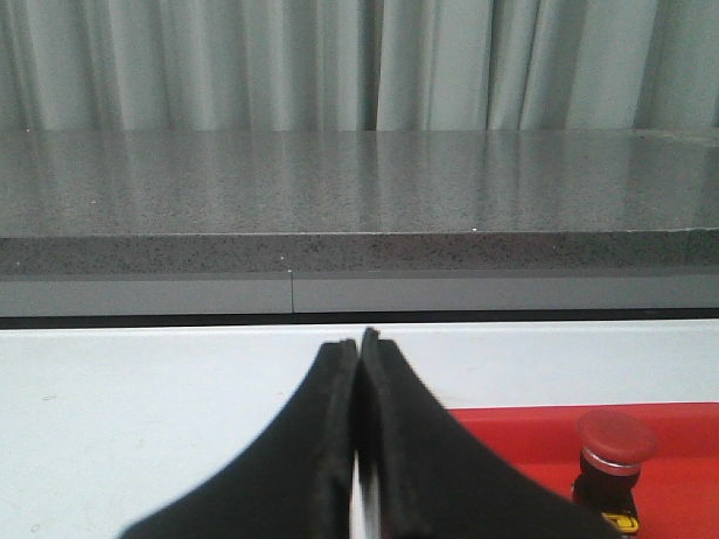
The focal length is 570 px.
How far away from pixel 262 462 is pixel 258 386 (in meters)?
0.414

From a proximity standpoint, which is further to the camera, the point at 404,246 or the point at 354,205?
the point at 354,205

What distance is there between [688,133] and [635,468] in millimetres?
945

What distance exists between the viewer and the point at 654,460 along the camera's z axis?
39.1 centimetres

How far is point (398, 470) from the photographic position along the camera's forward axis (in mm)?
72

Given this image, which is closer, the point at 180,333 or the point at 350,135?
the point at 180,333

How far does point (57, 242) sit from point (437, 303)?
0.367m

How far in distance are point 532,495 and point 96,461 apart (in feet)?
1.309

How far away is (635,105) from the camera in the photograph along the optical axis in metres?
1.128

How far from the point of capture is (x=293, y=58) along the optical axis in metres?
1.079

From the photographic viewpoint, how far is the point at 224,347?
1.755 feet

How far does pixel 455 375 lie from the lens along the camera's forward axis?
493 mm

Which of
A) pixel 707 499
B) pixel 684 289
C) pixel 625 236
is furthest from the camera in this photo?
pixel 684 289

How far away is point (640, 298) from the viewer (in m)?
0.580

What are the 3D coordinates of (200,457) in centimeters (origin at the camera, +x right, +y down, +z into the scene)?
(-10.9, 12.9, 39.9)

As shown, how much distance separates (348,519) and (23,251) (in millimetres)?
554

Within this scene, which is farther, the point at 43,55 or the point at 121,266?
the point at 43,55

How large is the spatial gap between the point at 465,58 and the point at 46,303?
2.744 feet

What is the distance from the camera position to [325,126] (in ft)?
3.775

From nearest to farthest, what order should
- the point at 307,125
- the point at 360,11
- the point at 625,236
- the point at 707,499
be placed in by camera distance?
1. the point at 707,499
2. the point at 625,236
3. the point at 360,11
4. the point at 307,125

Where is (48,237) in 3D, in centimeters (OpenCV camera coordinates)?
(-28.7, -3.0, 53.1)

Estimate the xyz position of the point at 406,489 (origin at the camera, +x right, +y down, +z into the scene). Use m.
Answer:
(0.005, 0.025, 0.068)

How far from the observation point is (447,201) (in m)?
0.635
